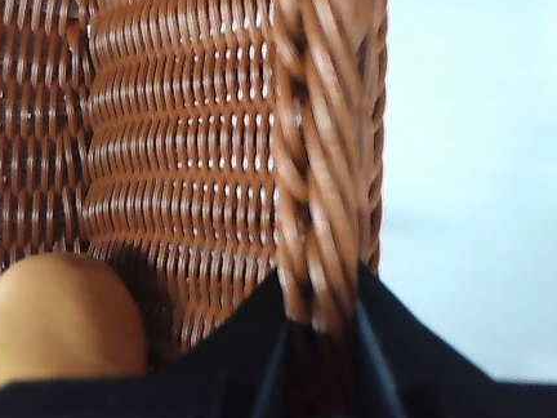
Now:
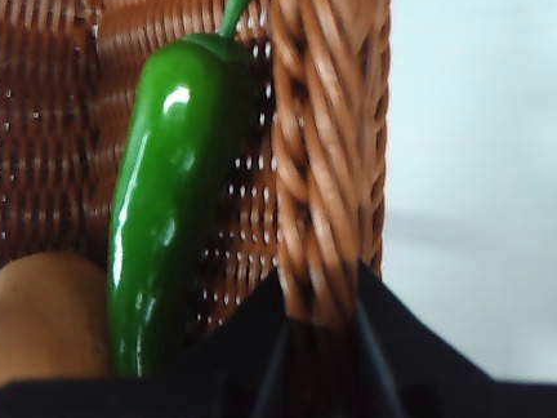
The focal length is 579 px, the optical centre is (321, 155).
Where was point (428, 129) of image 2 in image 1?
[419, 132]
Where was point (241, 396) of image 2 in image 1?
on the gripper
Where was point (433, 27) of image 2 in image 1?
[431, 39]
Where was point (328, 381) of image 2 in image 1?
moved
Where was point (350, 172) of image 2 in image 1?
moved
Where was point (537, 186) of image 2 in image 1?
[512, 189]
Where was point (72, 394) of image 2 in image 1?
on the gripper
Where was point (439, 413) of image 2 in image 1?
on the gripper
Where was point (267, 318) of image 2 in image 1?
on the gripper
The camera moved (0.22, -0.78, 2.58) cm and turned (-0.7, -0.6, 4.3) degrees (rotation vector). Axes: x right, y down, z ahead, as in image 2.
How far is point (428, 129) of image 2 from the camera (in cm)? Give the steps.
In image 1: (419, 132)
Lens distortion: small
Without the rotation = (419, 132) rotated by (0.7, 0.6, -4.3) degrees = (423, 117)
Parallax in y = 117 - 129 = -12 px
Pixels from centre = 117 - 155 = -38 px
Depth = (focal length * move down - pixels from centre * move ahead) / parallax = (579 * (-0.78) - (-38) * 2.58) / (-12) = (-451.62 - (-98.04)) / (-12) = -353.58 / (-12) = 29.5 cm
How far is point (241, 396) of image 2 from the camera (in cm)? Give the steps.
In image 1: it moves with the camera, so can't triangulate
Depth by eye ≈ 7.5 cm
